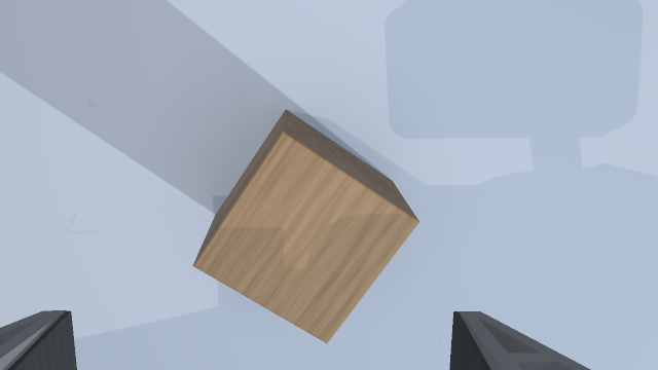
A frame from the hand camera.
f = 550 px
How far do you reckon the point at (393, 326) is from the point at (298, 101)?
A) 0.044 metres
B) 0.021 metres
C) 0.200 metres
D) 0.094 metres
D
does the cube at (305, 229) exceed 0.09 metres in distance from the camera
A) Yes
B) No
A
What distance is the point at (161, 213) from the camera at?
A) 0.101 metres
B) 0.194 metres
B
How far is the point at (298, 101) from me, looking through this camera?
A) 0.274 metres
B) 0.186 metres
B
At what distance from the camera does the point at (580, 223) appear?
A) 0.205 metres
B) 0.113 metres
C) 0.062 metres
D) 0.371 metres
A
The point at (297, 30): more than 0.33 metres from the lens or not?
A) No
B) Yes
A
